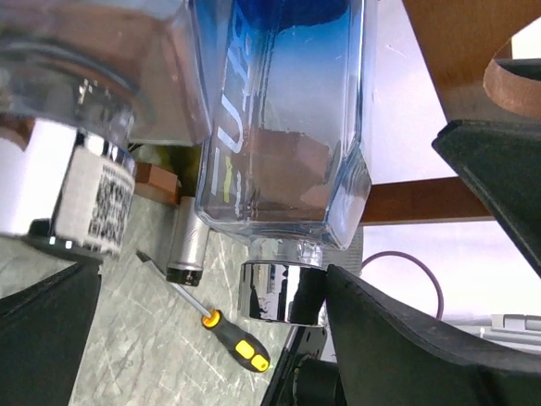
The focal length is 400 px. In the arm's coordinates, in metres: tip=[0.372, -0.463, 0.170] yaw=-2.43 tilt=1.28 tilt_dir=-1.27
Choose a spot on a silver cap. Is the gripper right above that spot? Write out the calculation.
Silver cap: at (281, 287)
Where the gripper would land: (210, 271)
Gap right in the picture: about 0.001 m
Gap up in the picture: about -0.006 m
Picture right, in the arm's axes = (cos(yaw), sin(yaw)) = (cos(-2.43), sin(-2.43)) = (-0.757, -0.653)
Picture up, in the arm's axes = (-sin(yaw), cos(yaw)) = (0.653, -0.757)
Move = gap right * picture right + gap up * picture up = 0.001 * (-0.757, -0.653) + (-0.006) * (0.653, -0.757) = (-0.005, 0.004) m
New position = tip + move = (0.372, -0.463) + (-0.005, 0.004) = (0.367, -0.459) m
Distance to move = sqrt((-0.005)^2 + 0.004^2) = 0.006 m
Lined up (within 0.02 m)? 0.006 < 0.02, so yes
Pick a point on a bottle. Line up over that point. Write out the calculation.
Bottle: at (283, 181)
Where the gripper would land: (210, 271)
Gap right in the picture: about 0.001 m
Gap up in the picture: about 0.031 m
Picture right, in the arm's axes = (cos(yaw), sin(yaw)) = (cos(-2.43), sin(-2.43)) = (-0.757, -0.653)
Picture up, in the arm's axes = (-sin(yaw), cos(yaw)) = (0.653, -0.757)
Move = gap right * picture right + gap up * picture up = 0.001 * (-0.757, -0.653) + 0.031 * (0.653, -0.757) = (0.019, -0.024) m
New position = tip + move = (0.372, -0.463) + (0.019, -0.024) = (0.391, -0.487) m
Distance to move = sqrt(0.019^2 + (-0.024)^2) = 0.031 m
Lined up before moving (within 0.02 m)? 0.031 >= 0.02, so no
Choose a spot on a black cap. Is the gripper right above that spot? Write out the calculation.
Black cap: at (182, 277)
Where the gripper would land: (210, 271)
Gap right in the picture: about 0.112 m (measured in the arm's xy plane; from this camera angle, the point appears left of the landing spot)
Gap up in the picture: about 0.006 m
Picture right, in the arm's axes = (cos(yaw), sin(yaw)) = (cos(-2.43), sin(-2.43)) = (-0.757, -0.653)
Picture up, in the arm's axes = (-sin(yaw), cos(yaw)) = (0.653, -0.757)
Move = gap right * picture right + gap up * picture up = 0.112 * (-0.757, -0.653) + 0.006 * (0.653, -0.757) = (-0.081, -0.078) m
New position = tip + move = (0.372, -0.463) + (-0.081, -0.078) = (0.291, -0.541) m
Distance to move = sqrt((-0.081)^2 + (-0.078)^2) = 0.112 m
Lined up (within 0.02 m)? 0.112 >= 0.02, so no
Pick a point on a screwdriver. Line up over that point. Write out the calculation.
Screwdriver: at (243, 345)
Where the gripper would land: (210, 271)
Gap right in the picture: about 0.217 m
Gap up in the picture: about -0.053 m
Picture right, in the arm's axes = (cos(yaw), sin(yaw)) = (cos(-2.43), sin(-2.43)) = (-0.757, -0.653)
Picture up, in the arm's axes = (-sin(yaw), cos(yaw)) = (0.653, -0.757)
Move = gap right * picture right + gap up * picture up = 0.217 * (-0.757, -0.653) + (-0.053) * (0.653, -0.757) = (-0.199, -0.102) m
New position = tip + move = (0.372, -0.463) + (-0.199, -0.102) = (0.173, -0.565) m
Distance to move = sqrt((-0.199)^2 + (-0.102)^2) = 0.224 m
Lined up before moving (within 0.02 m)? 0.224 >= 0.02, so no
